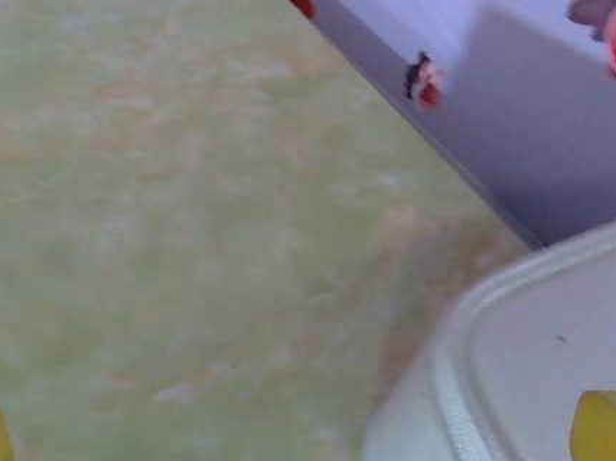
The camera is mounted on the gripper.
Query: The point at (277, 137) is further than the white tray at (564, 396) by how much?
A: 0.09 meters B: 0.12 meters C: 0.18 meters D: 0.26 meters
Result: C
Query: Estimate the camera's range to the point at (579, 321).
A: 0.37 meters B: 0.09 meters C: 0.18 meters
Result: C
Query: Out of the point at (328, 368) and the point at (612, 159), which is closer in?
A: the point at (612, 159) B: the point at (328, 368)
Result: B
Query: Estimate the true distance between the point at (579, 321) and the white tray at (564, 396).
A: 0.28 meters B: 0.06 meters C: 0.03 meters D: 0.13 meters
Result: C
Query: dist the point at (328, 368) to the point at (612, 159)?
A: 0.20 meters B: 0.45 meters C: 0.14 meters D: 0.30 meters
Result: A
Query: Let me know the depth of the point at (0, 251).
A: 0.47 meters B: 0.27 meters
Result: B
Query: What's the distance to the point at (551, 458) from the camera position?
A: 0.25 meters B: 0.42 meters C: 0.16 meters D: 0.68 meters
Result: C
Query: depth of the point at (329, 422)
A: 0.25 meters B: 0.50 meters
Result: A
